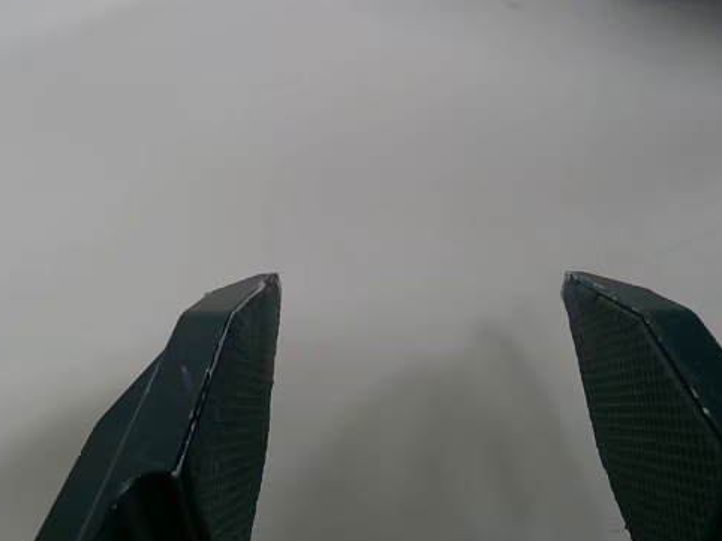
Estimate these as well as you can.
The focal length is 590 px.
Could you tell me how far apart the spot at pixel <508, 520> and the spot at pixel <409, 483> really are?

Just about 0.017 m.

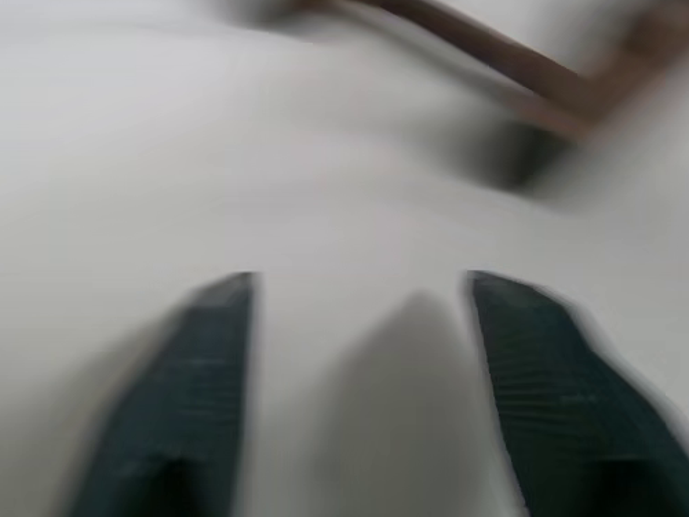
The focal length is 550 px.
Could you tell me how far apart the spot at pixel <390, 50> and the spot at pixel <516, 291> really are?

Just about 0.112 m.

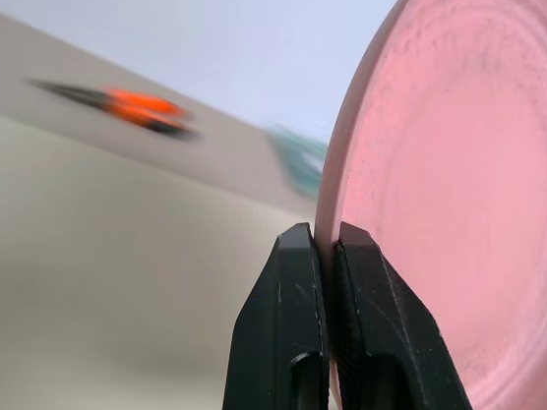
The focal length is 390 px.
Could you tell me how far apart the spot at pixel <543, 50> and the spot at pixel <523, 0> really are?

Just about 0.029 m.

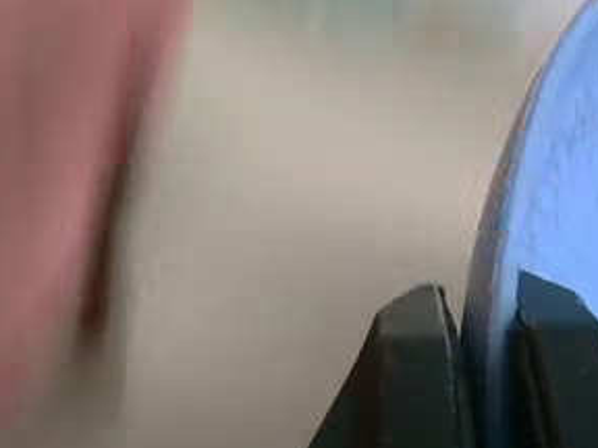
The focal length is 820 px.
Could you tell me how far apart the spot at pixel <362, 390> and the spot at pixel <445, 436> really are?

Just about 0.010 m.

